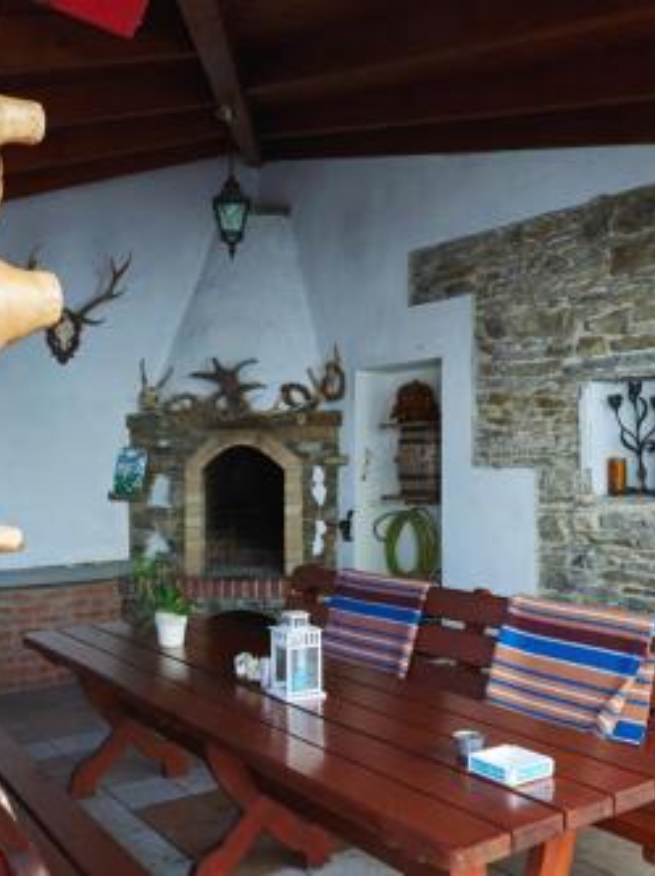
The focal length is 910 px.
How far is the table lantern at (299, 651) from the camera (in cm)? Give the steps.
Opposite edges: (296, 610), (296, 704)
Physical span ≈ 30.7 cm
Span in pixels = 704 - 610 = 94 px
Depth = focal length × physical span / span in pixels = 910 × 30.7 / 94 = 297.2 cm
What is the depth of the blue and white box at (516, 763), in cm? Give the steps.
Opposite edges: (470, 753), (551, 778)
Physical span ≈ 20.5 cm
Span in pixels = √((551 - 470)² + (778 - 753)²) = 85 px
Depth = focal length × physical span / span in pixels = 910 × 20.5 / 85 = 219.5 cm
